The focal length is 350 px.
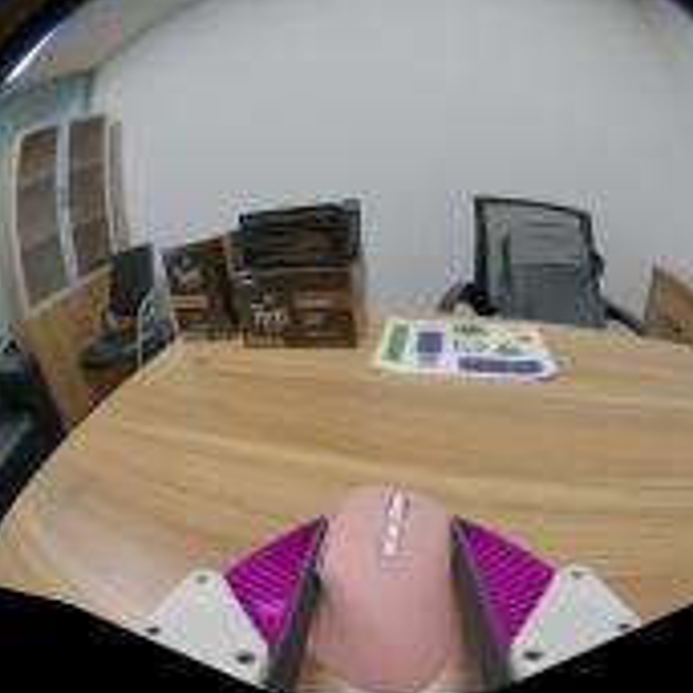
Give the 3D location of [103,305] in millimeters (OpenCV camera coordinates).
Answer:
(-1514, -293, 1796)

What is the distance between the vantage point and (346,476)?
0.798 ft

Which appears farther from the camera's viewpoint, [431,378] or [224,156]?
[224,156]

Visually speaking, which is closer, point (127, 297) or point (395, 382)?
point (395, 382)

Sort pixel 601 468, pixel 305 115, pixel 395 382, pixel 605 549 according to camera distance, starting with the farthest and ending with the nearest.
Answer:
pixel 305 115 > pixel 395 382 > pixel 601 468 > pixel 605 549

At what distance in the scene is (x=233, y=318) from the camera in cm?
48.1

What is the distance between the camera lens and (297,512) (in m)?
0.22

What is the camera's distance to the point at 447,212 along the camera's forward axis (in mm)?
1450

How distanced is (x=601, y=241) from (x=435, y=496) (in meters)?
1.62

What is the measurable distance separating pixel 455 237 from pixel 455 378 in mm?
1310

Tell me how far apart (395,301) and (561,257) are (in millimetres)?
905

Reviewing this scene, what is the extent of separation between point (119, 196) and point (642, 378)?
2.62 meters

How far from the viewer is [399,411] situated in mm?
304

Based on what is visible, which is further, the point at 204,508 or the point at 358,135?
the point at 358,135

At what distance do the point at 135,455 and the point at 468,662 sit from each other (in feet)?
1.03

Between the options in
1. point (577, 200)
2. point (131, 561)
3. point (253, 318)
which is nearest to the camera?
point (131, 561)

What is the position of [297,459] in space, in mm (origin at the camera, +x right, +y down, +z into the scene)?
(-39, 86, 263)

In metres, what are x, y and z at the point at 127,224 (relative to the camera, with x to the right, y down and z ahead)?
(-1.477, -0.847, 1.925)

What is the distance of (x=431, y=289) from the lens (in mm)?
1626

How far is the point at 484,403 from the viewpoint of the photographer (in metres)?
0.30

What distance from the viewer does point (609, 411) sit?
0.871 feet

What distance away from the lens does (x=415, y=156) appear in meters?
1.38

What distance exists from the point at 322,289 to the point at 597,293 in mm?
897
